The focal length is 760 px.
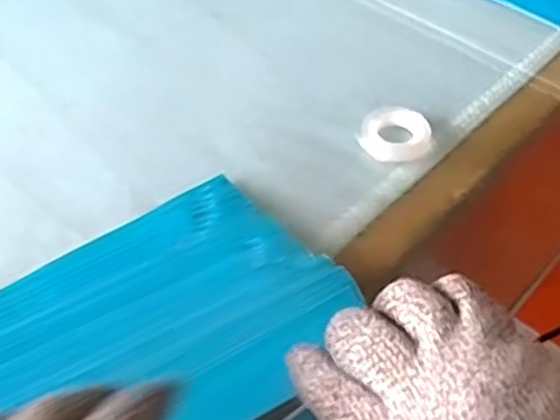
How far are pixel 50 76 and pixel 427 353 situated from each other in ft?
1.21

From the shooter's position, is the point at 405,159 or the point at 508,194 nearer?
the point at 405,159

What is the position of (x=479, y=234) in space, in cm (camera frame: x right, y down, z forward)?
(21.6, 2.6, 80.3)

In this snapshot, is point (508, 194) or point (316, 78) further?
point (508, 194)

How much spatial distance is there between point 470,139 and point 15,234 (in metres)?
0.28

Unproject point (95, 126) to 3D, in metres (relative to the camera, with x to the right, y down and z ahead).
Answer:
(-0.117, -0.055, 0.499)

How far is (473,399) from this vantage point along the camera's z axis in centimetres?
23.8

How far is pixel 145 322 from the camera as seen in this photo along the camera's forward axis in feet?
1.26

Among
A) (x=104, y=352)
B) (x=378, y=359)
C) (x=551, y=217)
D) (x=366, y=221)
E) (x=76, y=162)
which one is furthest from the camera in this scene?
(x=551, y=217)

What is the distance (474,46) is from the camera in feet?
1.78

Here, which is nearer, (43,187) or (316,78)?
(43,187)

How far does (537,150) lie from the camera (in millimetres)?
761

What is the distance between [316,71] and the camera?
529mm

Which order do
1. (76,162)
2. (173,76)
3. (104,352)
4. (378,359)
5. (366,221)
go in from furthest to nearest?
(173,76) → (76,162) → (366,221) → (104,352) → (378,359)

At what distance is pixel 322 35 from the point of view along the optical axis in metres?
0.56

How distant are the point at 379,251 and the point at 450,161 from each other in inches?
3.38

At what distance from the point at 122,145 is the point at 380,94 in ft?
0.57

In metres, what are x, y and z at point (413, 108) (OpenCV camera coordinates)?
(0.091, -0.069, 0.498)

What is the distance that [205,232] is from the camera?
16.39 inches

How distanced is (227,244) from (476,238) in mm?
463

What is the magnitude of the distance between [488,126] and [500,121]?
0.035 feet

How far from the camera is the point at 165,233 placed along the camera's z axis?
1.384ft

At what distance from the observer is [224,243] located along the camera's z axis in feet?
1.34
